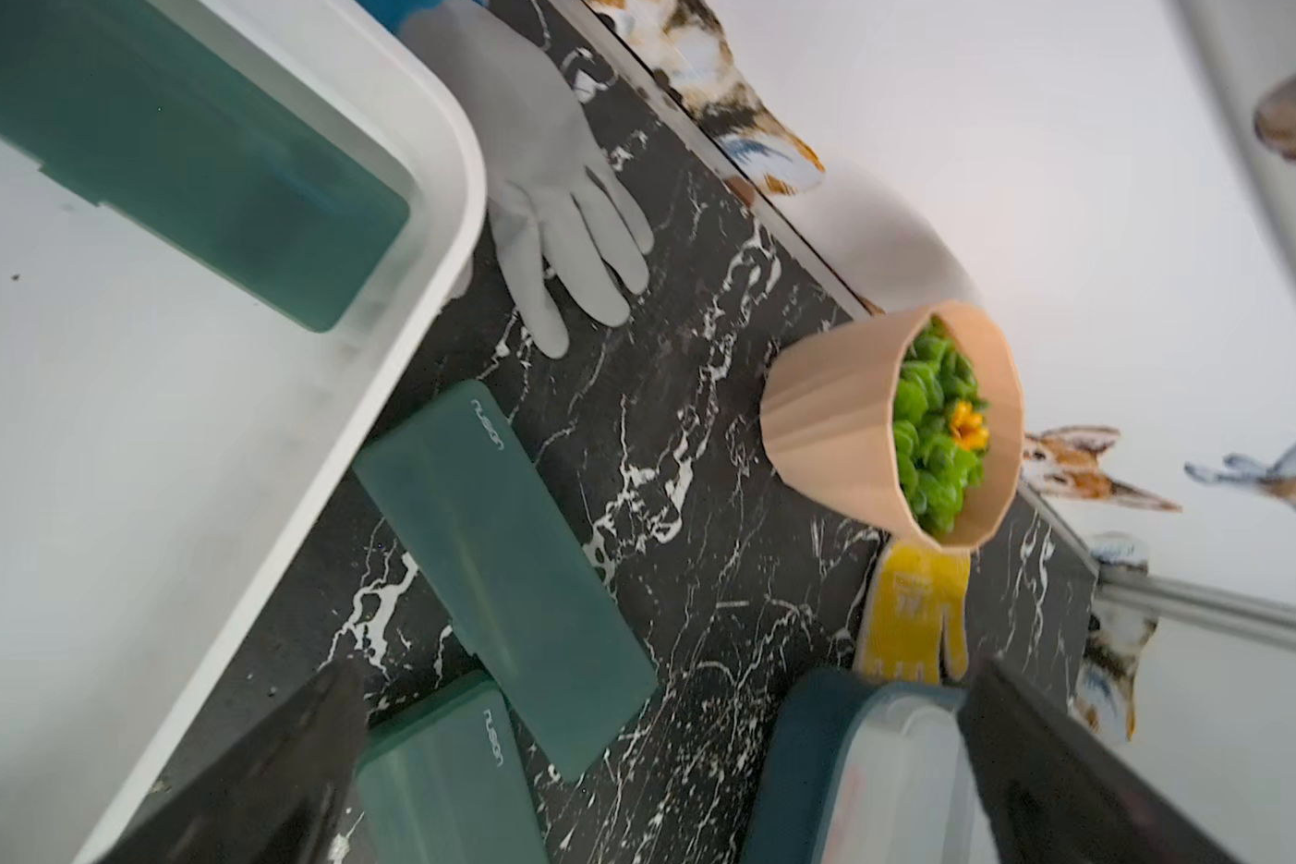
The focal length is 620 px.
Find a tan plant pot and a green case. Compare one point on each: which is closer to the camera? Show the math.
Tan plant pot: pixel (833, 373), depth ~ 36.9 cm
Green case: pixel (452, 481), depth ~ 29.4 cm
Compare the depths: 29.4 < 36.9
Answer: green case
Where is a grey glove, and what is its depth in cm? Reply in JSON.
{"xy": [563, 212], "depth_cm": 33.1}
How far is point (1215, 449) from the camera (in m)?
0.486
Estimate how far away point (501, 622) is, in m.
0.304
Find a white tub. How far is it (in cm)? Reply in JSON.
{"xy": [82, 435], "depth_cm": 24.1}
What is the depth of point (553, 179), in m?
0.327
